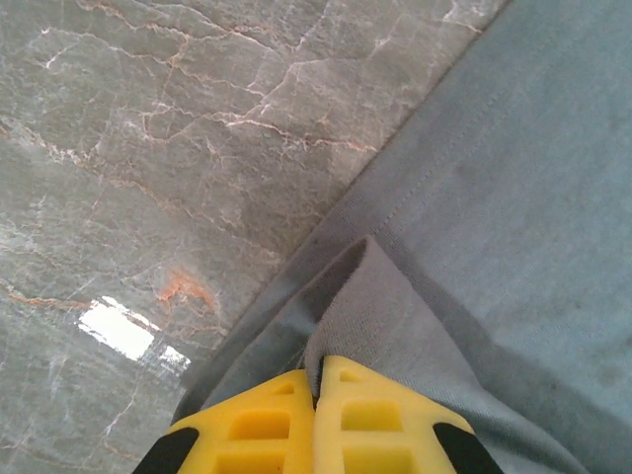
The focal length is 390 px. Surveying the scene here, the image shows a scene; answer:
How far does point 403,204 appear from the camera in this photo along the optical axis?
0.401 feet

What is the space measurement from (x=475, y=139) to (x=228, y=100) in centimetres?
7.6

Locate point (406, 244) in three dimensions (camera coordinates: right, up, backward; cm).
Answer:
(3.1, -0.2, -12.5)

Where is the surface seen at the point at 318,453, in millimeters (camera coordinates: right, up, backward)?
(1, -31, -55)

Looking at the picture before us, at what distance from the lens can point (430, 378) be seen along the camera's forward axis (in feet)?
0.403

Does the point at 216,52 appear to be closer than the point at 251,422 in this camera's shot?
No

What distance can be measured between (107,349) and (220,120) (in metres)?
0.082

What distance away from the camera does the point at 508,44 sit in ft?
0.383

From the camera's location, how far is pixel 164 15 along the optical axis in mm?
108

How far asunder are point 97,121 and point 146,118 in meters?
0.014

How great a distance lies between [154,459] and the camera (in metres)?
0.056

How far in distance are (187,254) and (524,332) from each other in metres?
0.117

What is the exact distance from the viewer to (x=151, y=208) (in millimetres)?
118

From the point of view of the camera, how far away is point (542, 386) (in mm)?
137

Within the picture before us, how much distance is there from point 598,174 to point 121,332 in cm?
16.4

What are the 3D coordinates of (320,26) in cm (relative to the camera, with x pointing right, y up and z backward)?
(0.3, 6.1, -11.2)

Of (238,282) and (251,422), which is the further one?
(238,282)

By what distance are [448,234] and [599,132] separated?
59 millimetres

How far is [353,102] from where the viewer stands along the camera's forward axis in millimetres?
117

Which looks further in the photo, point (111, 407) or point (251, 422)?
point (111, 407)

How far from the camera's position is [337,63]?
114 mm
